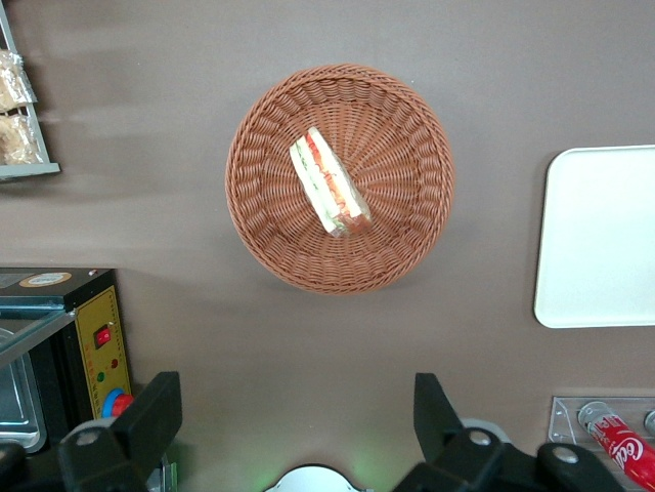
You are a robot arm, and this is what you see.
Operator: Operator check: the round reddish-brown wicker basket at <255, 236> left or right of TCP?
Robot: Confirmed: left.
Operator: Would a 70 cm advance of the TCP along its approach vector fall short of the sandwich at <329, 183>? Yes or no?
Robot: No
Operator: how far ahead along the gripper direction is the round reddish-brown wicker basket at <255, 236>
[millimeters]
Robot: The round reddish-brown wicker basket at <255, 236>: 382 mm.
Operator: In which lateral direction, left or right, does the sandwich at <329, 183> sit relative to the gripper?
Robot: Looks like right.
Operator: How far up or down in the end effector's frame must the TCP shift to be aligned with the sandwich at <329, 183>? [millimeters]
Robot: Move 79 mm up.
